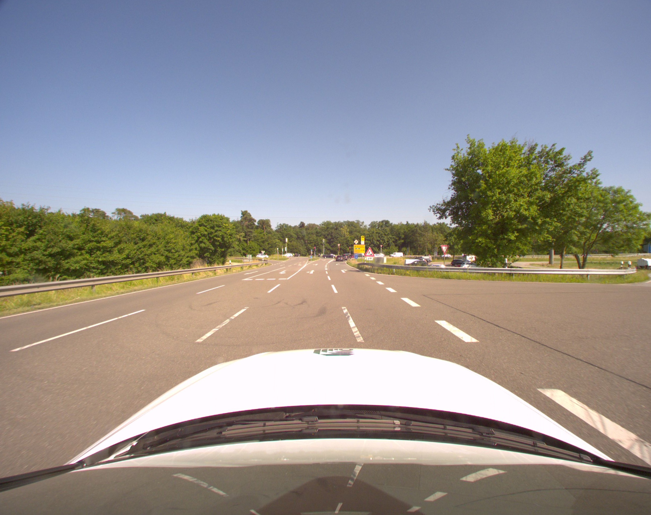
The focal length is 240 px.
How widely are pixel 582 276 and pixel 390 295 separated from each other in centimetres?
1335

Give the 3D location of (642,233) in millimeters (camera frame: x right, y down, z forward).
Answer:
(27297, -1896, 21309)

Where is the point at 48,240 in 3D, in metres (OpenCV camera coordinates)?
(-18.85, -1.04, 16.30)

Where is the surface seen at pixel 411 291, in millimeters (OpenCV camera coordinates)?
(3490, 1483, 10493)

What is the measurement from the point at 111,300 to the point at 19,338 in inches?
189

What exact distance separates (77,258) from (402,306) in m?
23.6

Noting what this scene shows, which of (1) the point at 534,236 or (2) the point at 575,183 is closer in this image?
(2) the point at 575,183

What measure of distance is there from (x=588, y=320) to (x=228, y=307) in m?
9.22

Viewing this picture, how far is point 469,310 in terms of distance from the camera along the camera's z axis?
21.7 feet

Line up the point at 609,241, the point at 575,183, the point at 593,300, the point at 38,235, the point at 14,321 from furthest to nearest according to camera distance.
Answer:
the point at 609,241
the point at 38,235
the point at 575,183
the point at 593,300
the point at 14,321

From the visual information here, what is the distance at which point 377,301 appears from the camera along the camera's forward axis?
8295mm

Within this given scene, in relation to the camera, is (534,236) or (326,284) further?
(534,236)

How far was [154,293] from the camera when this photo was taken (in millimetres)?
10828

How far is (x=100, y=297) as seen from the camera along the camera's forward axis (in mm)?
9894

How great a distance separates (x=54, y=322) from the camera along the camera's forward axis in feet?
19.6

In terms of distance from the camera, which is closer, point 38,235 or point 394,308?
point 394,308

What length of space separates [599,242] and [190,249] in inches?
1884

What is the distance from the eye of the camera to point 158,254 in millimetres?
27213

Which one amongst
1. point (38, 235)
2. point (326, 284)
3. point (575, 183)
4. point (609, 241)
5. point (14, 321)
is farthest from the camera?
point (609, 241)

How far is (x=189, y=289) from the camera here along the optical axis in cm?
1210

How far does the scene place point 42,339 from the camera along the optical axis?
474 centimetres

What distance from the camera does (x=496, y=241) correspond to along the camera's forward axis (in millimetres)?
18309

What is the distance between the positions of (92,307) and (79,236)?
55.2 feet
